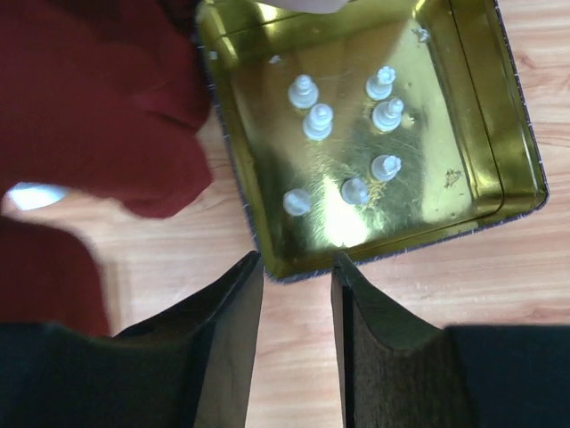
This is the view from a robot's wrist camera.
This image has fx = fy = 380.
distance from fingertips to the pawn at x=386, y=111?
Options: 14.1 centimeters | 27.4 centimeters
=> 14.1 centimeters
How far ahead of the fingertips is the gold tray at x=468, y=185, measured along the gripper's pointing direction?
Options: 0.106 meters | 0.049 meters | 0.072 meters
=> 0.106 meters
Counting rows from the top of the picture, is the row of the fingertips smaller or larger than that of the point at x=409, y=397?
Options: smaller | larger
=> smaller
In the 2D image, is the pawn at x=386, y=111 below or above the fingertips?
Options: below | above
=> above
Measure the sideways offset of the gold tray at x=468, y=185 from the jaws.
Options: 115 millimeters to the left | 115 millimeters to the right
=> 115 millimeters to the right
